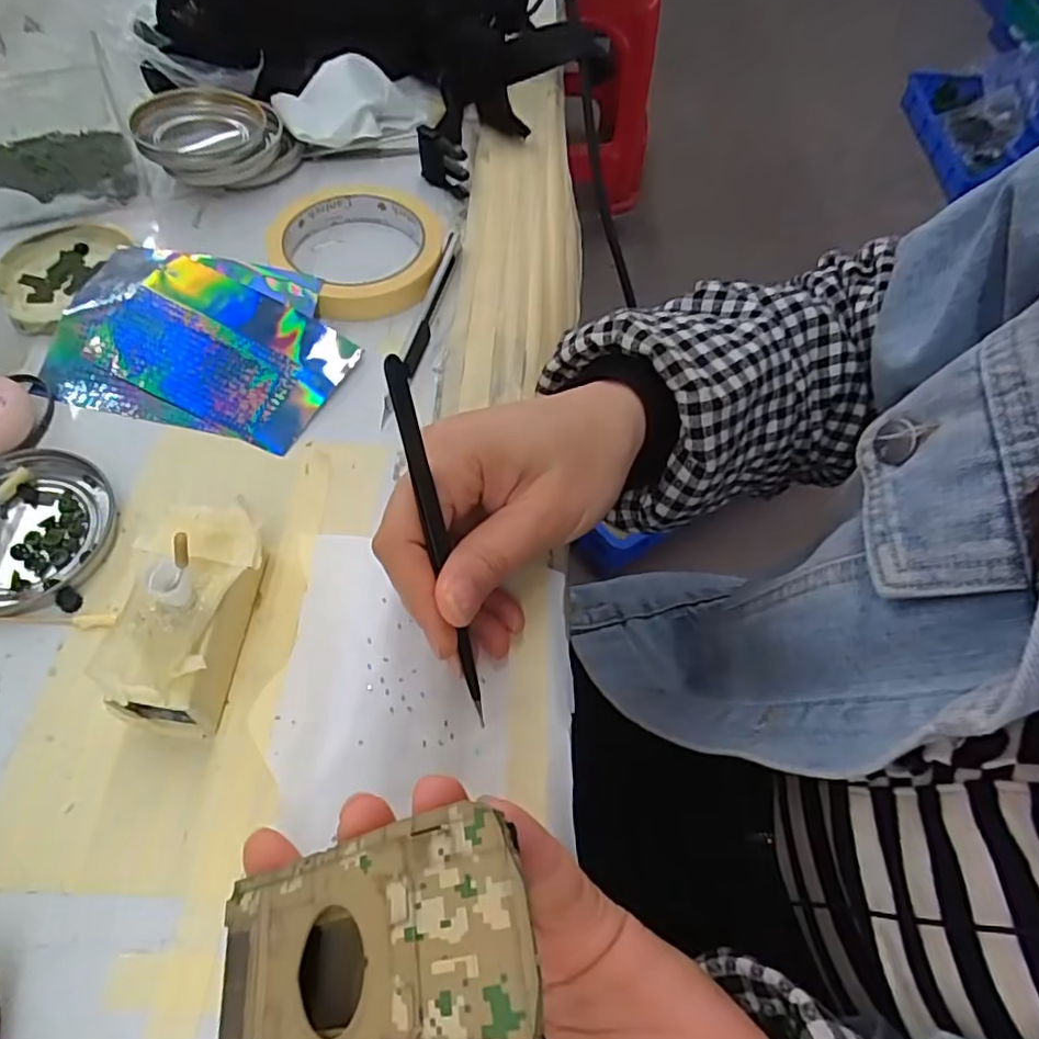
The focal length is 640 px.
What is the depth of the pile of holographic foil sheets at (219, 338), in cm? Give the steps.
Endpoints: (63, 312), (345, 379)
Actual size: about 14.9 cm
Size in the image = sqrt((345 - 63)^2 + (379 - 312)^2) = 290 px
Depth = focal length * actual size / size in the image = 640 * 14.9 / 290 = 32.9 cm
